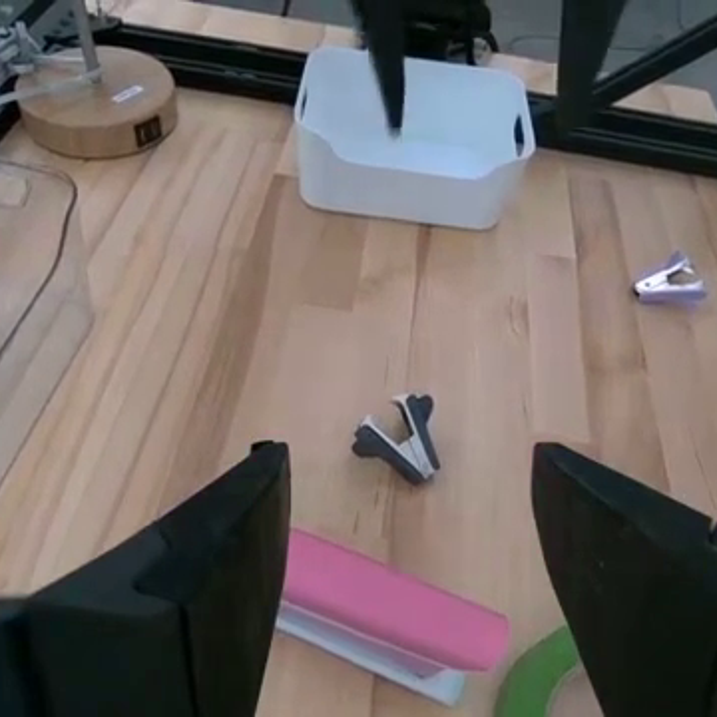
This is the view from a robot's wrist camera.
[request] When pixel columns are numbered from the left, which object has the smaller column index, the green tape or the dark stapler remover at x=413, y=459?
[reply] the dark stapler remover
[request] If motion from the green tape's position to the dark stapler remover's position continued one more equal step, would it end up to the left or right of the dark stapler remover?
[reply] left
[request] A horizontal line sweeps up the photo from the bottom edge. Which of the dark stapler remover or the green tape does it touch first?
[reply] the green tape
